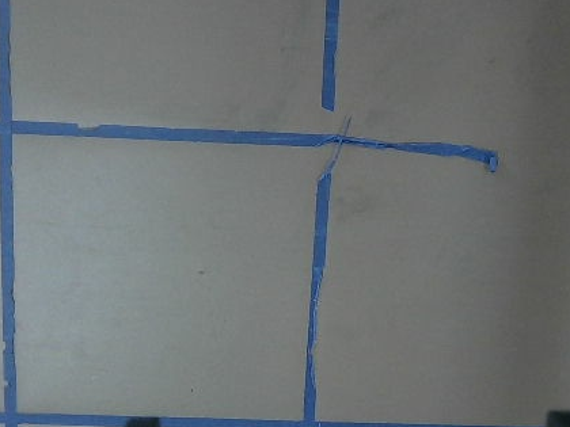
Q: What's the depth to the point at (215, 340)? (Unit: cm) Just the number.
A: 51.6
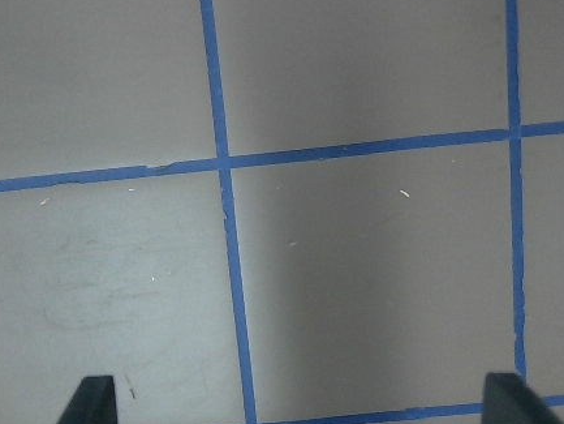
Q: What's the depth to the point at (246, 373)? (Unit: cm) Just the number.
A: 53.1
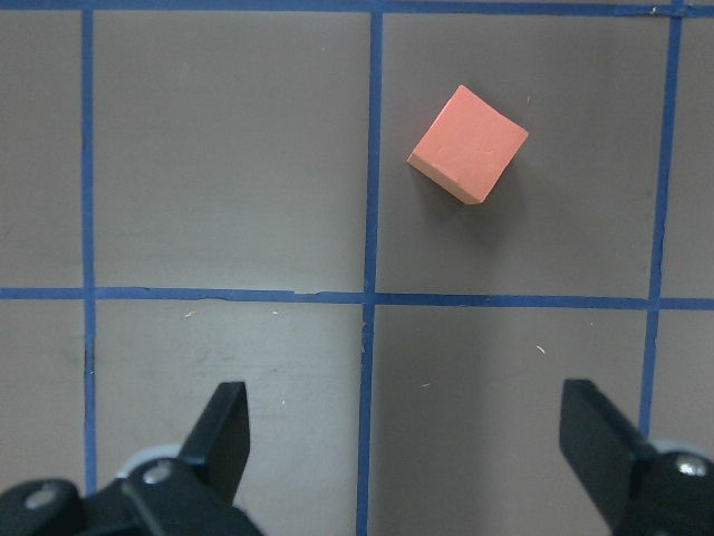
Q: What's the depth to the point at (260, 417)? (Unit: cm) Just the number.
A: 45.6
